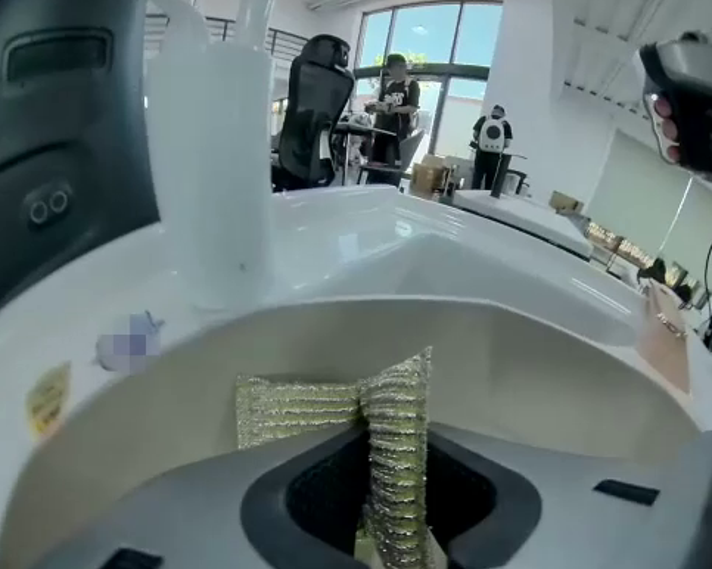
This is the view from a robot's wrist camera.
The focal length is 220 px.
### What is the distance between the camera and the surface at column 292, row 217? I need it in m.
0.191 metres

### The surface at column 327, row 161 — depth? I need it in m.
1.234 metres

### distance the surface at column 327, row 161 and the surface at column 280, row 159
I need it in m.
0.284 metres

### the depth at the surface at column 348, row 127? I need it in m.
1.775 metres

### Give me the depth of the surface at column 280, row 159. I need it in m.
1.065 metres

